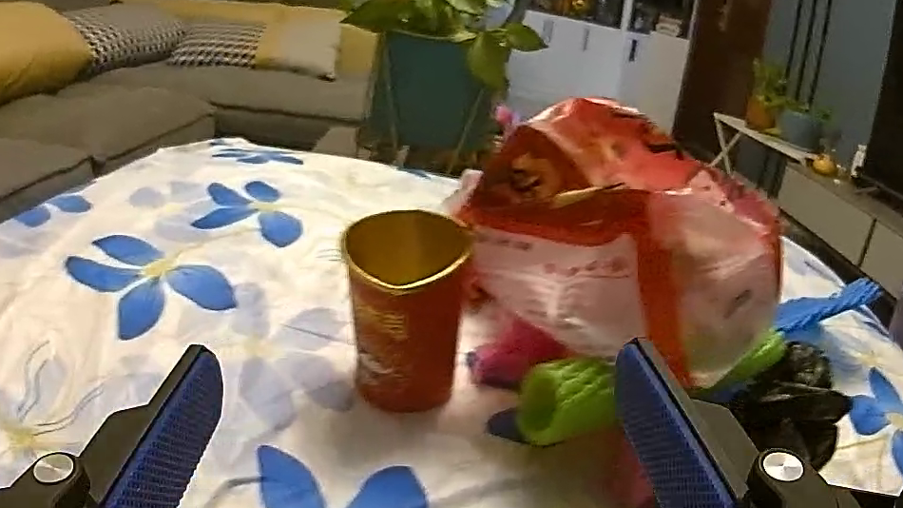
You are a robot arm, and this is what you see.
Operator: Camera's view: is rightward or leftward the way to push the red paper cup so it ends up touching the green wrapper?
A: leftward B: rightward
Robot: B
Operator: If image x increased to the left instead, would the x of the red paper cup minus the x of the green wrapper be positive or negative?
A: negative B: positive
Robot: B
Operator: If a cord tied at the lens exactly reached the green wrapper, would it be too short for the potted plant?
A: yes B: no
Robot: A
